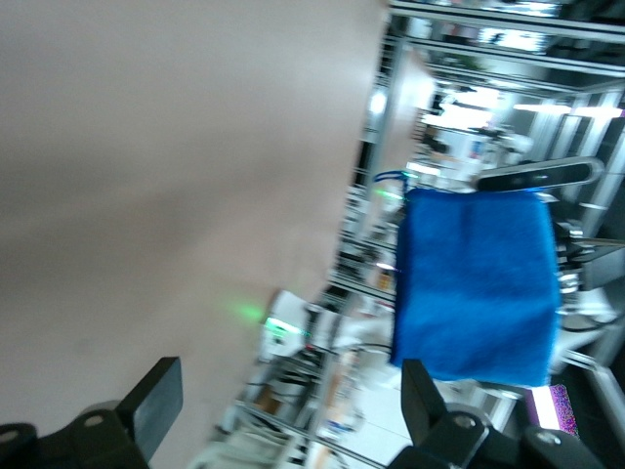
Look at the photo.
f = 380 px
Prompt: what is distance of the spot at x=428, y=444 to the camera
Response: 9.5 cm

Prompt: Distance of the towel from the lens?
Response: 25.8 cm

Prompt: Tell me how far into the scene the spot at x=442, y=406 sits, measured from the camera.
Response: 11.4 cm

